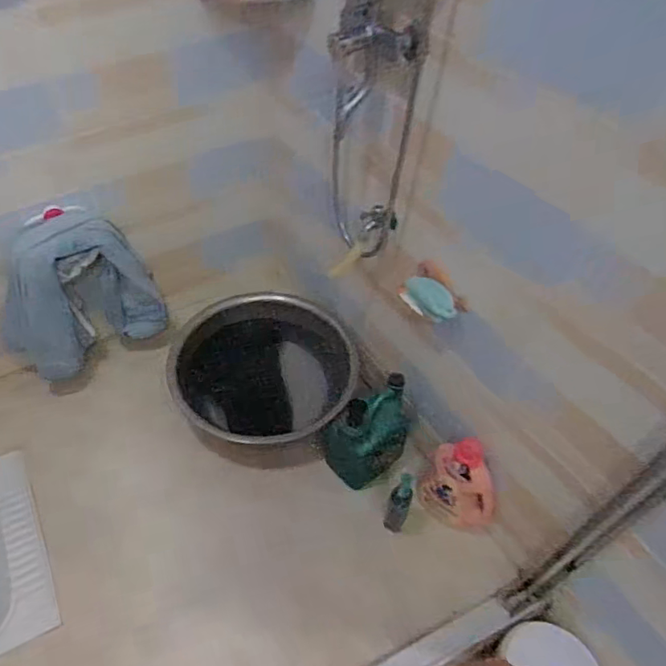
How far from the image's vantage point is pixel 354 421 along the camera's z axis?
158.2cm

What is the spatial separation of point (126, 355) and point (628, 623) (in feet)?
4.73

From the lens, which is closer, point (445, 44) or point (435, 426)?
point (445, 44)

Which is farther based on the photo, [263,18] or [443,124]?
[263,18]

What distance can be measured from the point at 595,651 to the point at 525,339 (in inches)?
29.62

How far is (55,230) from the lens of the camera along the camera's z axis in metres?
1.48

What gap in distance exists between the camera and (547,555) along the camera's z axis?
1.31 m

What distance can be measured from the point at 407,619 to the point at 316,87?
1.37 m

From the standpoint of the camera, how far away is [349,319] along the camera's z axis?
5.143 ft

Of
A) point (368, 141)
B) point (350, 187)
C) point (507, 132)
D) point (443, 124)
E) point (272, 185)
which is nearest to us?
point (507, 132)

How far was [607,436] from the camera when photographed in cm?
106.4

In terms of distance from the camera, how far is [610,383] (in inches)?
39.64

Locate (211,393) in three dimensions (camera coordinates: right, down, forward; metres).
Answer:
(-0.393, 0.194, 1.670)

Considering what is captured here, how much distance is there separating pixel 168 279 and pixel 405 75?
0.95m

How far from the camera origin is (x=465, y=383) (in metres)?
1.32

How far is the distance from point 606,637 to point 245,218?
1.35 meters

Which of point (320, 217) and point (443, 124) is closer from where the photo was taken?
point (443, 124)

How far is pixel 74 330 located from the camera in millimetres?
1598

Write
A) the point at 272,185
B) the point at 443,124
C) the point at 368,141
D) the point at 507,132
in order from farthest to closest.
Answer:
1. the point at 272,185
2. the point at 368,141
3. the point at 443,124
4. the point at 507,132

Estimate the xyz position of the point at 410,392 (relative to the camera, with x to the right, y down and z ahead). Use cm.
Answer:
(18.9, 15.8, 145.6)

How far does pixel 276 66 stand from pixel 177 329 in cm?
79.9

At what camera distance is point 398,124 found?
3.784 feet

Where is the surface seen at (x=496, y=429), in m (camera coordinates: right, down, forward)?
(0.354, 0.220, 1.291)
